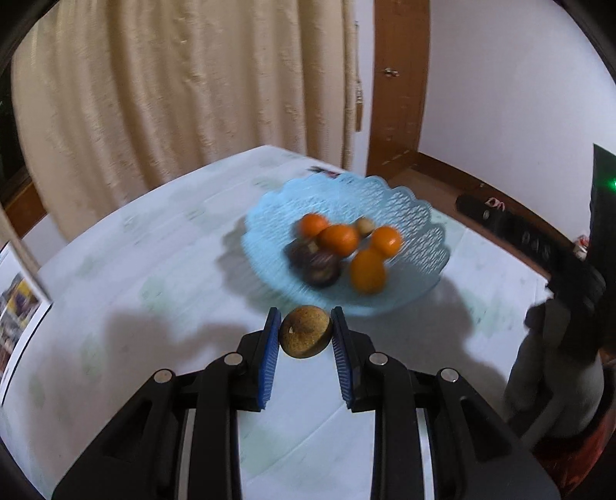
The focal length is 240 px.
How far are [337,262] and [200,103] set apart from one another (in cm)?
57.0

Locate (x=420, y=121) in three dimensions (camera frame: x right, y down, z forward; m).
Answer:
(1.120, -1.289, 1.841)

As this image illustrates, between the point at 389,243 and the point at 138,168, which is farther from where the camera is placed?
the point at 138,168

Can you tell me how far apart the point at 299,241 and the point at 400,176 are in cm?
210.4

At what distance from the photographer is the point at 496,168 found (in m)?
1.565

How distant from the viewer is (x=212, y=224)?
0.327 meters

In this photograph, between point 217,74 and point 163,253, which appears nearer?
point 163,253

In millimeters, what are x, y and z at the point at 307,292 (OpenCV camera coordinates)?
(1, 36, 216)

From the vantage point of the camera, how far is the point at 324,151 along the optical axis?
35.99 inches

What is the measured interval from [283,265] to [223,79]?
2.265 ft

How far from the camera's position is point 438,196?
1.800 metres

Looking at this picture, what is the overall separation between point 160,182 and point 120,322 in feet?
1.515

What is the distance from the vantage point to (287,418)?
152mm

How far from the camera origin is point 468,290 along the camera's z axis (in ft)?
0.750

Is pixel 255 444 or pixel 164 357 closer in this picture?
pixel 255 444

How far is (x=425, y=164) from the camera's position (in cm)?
210.3

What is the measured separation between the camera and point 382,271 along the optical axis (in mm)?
217
